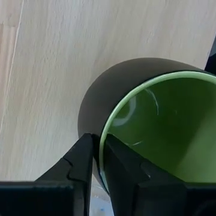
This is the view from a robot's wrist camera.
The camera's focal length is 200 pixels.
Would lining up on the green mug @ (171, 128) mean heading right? Yes.
